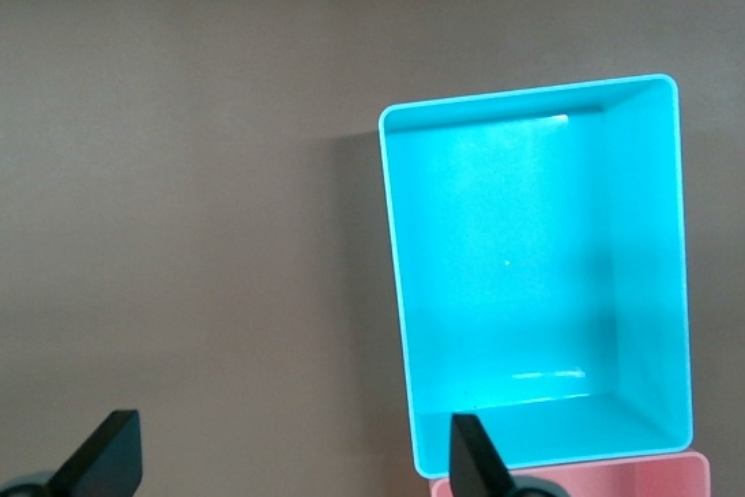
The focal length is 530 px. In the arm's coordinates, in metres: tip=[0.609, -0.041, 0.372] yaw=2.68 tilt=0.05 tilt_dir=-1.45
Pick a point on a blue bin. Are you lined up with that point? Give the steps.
Blue bin: at (537, 198)
Spot straight below the gripper: (330, 263)
Error right in the image ≈ 0.208 m
Error up in the image ≈ 0.064 m
Image right, in the arm's axes = (cos(yaw), sin(yaw)) = (cos(2.68), sin(2.68)) = (-0.895, 0.445)
Image up, in the arm's axes = (-sin(yaw), cos(yaw)) = (-0.445, -0.895)
Move = error right · image right + error up · image up = 0.208 · (-0.895, 0.445) + 0.064 · (-0.445, -0.895) = (-0.215, 0.035) m
Target = tip + move = (0.609, -0.041) + (-0.215, 0.035) = (0.394, -0.006) m
Length of the move = √((-0.215)² + 0.035²) = 0.218 m
Lined up (within 0.02 m)? 0.218 ≥ 0.02, so no
